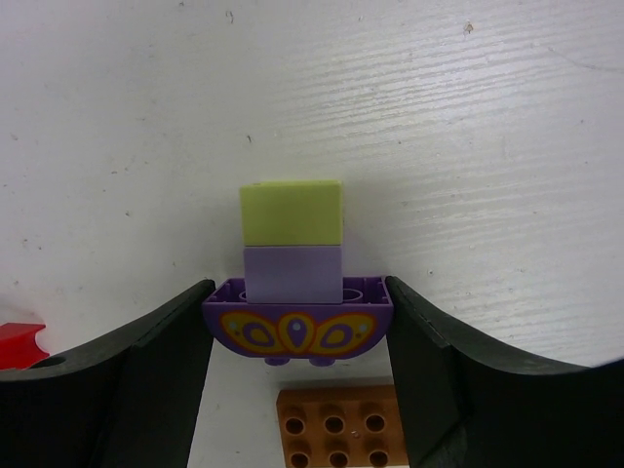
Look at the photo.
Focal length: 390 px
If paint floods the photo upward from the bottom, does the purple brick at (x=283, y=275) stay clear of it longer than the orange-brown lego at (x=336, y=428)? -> yes
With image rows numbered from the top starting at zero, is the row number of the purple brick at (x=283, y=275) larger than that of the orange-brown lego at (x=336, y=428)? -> no
